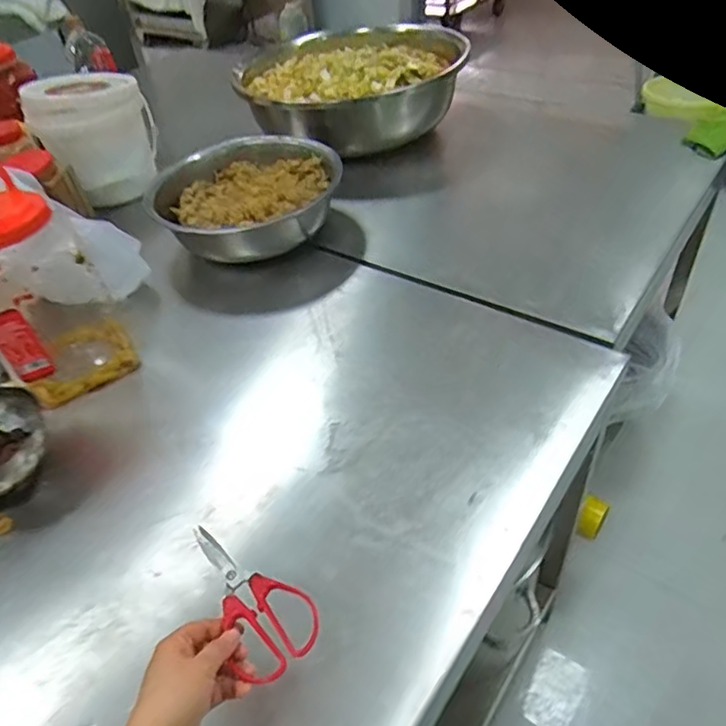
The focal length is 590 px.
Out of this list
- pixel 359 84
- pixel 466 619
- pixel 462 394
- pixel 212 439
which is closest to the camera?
pixel 466 619

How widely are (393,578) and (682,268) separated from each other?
1218mm

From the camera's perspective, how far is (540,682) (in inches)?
49.93

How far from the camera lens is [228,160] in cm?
117.2

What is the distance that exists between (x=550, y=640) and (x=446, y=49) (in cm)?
136.5

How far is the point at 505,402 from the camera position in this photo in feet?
2.511

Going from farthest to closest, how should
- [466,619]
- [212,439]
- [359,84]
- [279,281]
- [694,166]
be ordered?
[359,84], [694,166], [279,281], [212,439], [466,619]

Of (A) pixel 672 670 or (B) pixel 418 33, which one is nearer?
(A) pixel 672 670

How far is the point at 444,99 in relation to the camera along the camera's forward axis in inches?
52.05

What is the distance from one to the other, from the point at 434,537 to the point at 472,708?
56.5 cm

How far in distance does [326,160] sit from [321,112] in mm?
212

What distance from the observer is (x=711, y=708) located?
1166mm

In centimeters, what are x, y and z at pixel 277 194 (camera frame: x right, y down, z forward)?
(-16.1, -31.6, 111.0)

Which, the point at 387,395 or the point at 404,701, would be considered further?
the point at 387,395

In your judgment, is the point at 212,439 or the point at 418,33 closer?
the point at 212,439

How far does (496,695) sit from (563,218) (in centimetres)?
90.2

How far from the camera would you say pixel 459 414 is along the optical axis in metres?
0.762

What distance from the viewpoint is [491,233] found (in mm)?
1171

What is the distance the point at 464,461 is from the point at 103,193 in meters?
0.938

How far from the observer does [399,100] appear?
49.69 inches

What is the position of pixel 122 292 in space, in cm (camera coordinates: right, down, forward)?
(-40.0, -11.7, 98.3)

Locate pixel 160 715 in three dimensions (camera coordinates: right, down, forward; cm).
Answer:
(-14.1, 24.6, 41.3)

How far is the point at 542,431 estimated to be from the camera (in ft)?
2.386
